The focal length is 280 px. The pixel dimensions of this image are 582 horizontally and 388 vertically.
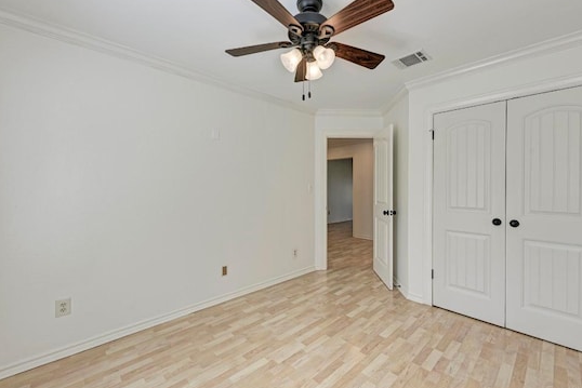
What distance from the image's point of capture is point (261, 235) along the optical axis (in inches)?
140

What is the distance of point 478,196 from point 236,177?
2475 mm

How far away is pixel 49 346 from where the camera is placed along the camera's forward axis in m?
2.20

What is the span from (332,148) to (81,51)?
594 cm

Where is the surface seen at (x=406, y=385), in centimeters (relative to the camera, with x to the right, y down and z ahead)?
(73, 121, 179)

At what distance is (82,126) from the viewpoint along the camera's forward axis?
2.29 meters

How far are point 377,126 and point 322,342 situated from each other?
2.96m

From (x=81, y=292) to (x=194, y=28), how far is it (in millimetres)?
2154

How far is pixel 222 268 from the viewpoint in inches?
126

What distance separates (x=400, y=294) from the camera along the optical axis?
10.5 feet

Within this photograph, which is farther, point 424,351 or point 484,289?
point 484,289

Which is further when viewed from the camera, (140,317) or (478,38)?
(140,317)

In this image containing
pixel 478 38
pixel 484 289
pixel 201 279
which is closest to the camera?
pixel 478 38

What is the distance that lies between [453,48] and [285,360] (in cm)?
273

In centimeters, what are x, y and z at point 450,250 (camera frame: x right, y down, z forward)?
(160, 56, 275)

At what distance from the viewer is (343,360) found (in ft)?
6.79

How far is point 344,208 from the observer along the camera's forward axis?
31.4ft

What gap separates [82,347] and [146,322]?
456mm

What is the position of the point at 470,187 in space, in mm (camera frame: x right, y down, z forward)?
(1698, -64, 2578)

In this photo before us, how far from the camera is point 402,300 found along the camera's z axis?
9.99 ft

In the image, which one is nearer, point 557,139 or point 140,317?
point 557,139

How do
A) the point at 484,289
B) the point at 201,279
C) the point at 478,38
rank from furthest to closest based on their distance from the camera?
the point at 201,279 → the point at 484,289 → the point at 478,38

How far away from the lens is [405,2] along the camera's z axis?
1.65 meters
